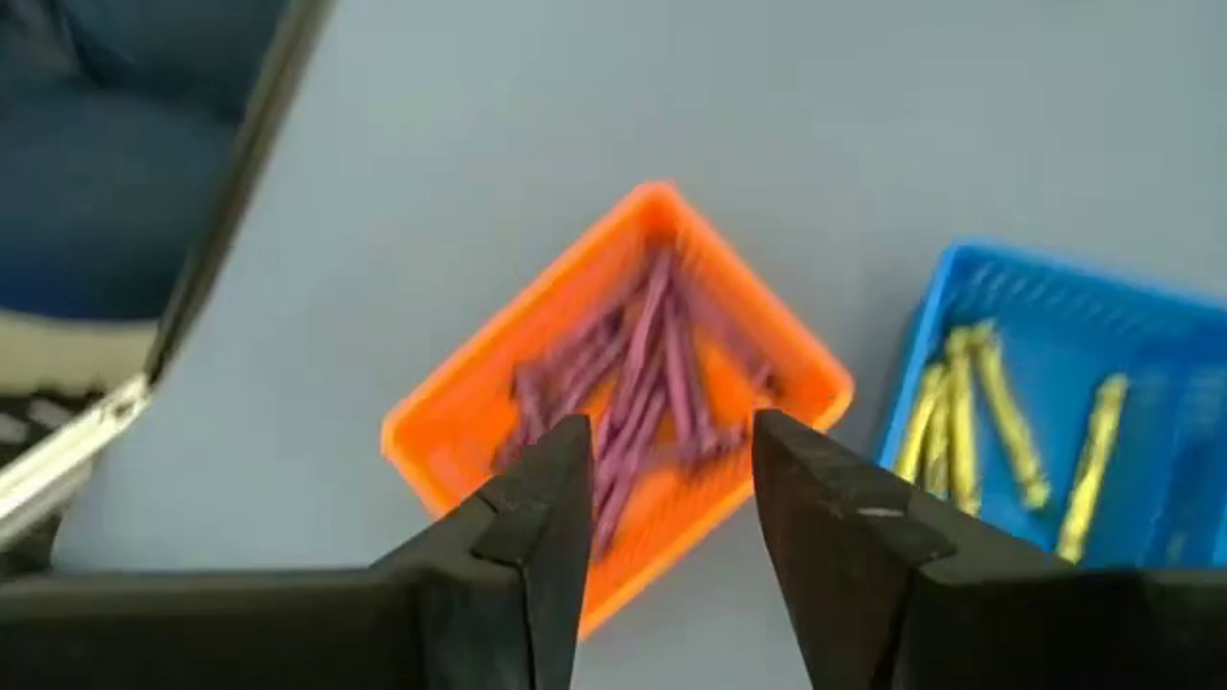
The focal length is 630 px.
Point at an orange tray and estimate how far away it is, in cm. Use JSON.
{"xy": [449, 422], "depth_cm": 27.9}
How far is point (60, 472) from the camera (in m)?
0.294
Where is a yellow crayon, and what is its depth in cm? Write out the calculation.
Pixel: (1011, 422)
Edges: (977, 326), (1041, 509)
Span in the image = √((1041 - 977)² + (509 - 326)²) = 194 px
Real span ≈ 8.0 cm
Distance = focal length × real span / span in the image = 630 × 8.0 / 194 = 26.0 cm
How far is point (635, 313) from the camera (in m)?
0.284
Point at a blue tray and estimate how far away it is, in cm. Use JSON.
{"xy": [1088, 326], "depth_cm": 24.7}
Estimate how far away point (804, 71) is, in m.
0.296
